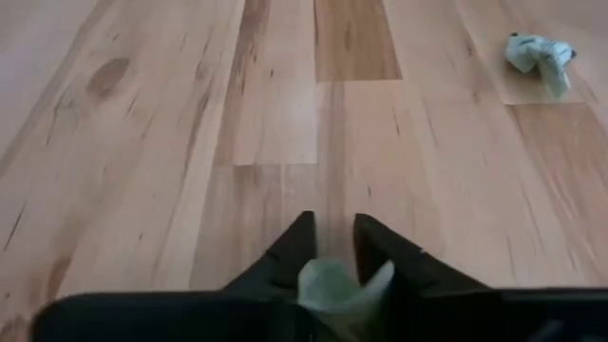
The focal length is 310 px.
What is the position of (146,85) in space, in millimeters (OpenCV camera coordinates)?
(-82, -43, 154)

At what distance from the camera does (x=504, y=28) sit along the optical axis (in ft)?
0.582

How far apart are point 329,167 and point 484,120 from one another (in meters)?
0.077

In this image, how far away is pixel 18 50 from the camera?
16.8 centimetres

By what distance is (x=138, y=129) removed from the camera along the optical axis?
5.48 inches

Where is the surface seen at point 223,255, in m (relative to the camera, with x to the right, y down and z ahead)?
(-0.030, 0.029, 0.109)

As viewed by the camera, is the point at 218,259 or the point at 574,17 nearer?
the point at 218,259

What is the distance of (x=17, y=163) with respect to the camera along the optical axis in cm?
12.9

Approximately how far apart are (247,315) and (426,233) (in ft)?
0.302

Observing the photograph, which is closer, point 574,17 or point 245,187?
point 245,187

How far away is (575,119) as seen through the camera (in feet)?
0.462

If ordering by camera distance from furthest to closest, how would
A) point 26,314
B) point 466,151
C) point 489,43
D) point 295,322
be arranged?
point 489,43
point 466,151
point 26,314
point 295,322

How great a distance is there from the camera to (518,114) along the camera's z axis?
0.143 meters

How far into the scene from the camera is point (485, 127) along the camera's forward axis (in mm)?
139

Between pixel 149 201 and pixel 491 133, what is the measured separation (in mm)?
147

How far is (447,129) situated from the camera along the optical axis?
0.138 metres

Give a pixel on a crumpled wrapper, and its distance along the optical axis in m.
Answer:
(334, 279), 0.103 m

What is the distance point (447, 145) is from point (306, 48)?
9.0 centimetres
